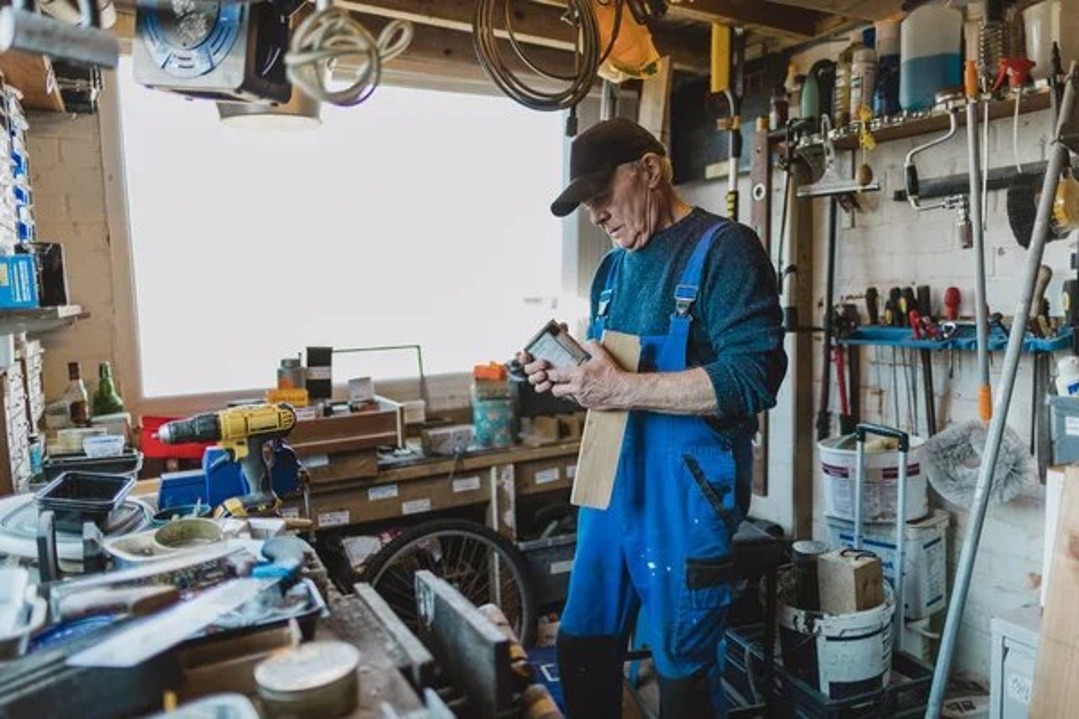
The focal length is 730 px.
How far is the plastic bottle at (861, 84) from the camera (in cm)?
253.5
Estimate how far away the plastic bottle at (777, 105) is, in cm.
292.4
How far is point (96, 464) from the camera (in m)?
1.579
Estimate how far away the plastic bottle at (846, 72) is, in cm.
263.3
